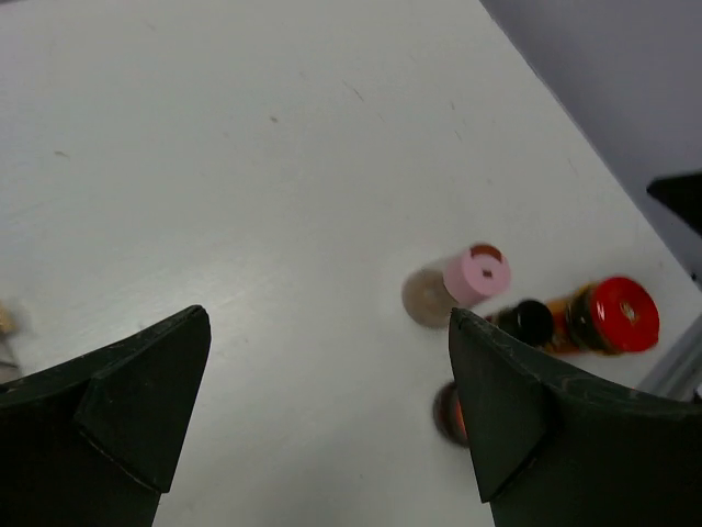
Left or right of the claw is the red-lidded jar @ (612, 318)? I'd say right.
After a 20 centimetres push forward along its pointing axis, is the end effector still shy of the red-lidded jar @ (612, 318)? nope
